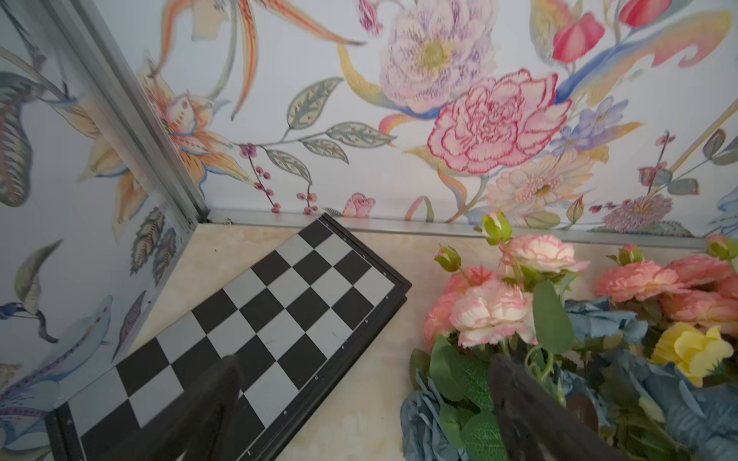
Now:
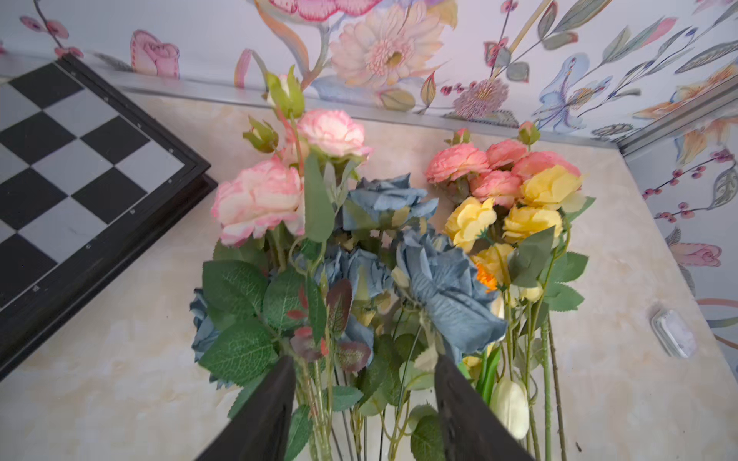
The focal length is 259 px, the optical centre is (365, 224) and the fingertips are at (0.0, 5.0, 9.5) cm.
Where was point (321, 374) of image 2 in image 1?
out of view
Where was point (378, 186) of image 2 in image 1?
[582, 308]
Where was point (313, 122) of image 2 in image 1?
[523, 246]
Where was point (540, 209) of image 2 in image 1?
out of view
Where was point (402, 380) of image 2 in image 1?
out of view
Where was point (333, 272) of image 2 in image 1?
[568, 390]
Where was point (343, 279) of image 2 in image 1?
[577, 397]
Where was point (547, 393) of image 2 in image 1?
out of view
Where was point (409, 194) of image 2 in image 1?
[616, 317]
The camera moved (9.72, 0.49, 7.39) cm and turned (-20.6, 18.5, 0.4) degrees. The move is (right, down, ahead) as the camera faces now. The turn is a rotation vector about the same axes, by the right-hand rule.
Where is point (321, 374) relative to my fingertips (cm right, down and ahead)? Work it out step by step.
Same point in image 1: out of view, so can't triangulate
Estimated depth: about 17.8 cm
Right of the camera: about -3.0 cm
Down from the camera: about 9.6 cm
From the fingertips = (right, down, depth) - fingertips = (-3.0, 9.6, 17.8) - (0.0, 5.0, 9.5) = (-3.0, 4.6, 8.3) cm
Between the fingers? no
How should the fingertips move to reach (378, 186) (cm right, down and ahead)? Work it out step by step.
Same point in image 1: (582, 308)
Lens distortion: small
With the camera's turn undone = (582, 308) rotated by (20.6, -18.5, -0.4) degrees = (461, 205)
Disparity in x = 461 - 378 = 83 px
Pixels from centre = 461 - 365 = 96 px
Depth = (focal length * move right - pixels from centre * move ahead) / disparity = (259 * 9.72 - 96 * 7.39) / 83 = (2517.48 - 709.44) / 83 = 1808.04 / 83 = 21.8 cm
Right of the camera: about 1.1 cm
Down from the camera: about -3.0 cm
From the fingertips = (right, down, depth) - fingertips = (1.1, -3.0, 21.8) - (0.0, 5.0, 9.5) = (1.1, -8.0, 12.3) cm
Between the fingers? no
